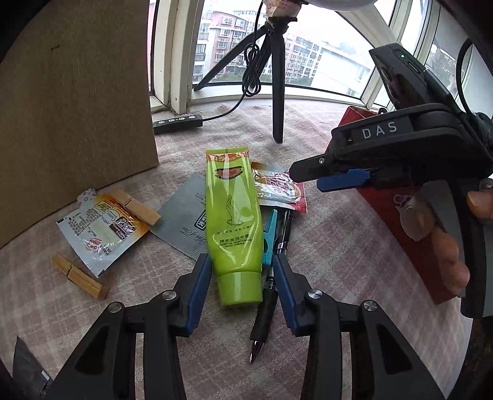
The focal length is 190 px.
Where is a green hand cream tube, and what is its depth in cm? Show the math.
Location: (232, 222)
Edges: (205, 229), (262, 223)
Span in the image = √((262 - 205)² + (229 - 223)²) = 57 px
True span ≈ 4.1 cm
Distance from the camera = focal length × true span / span in the image = 190 × 4.1 / 57 = 13.7 cm
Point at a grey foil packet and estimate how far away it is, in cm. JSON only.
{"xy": [181, 224], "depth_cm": 14.4}
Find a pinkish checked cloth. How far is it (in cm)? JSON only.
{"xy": [323, 239], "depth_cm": 16.6}
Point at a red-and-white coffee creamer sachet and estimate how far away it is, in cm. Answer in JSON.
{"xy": [279, 189], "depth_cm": 18.2}
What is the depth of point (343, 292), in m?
0.136
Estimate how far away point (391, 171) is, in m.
0.118
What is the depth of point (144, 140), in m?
0.155
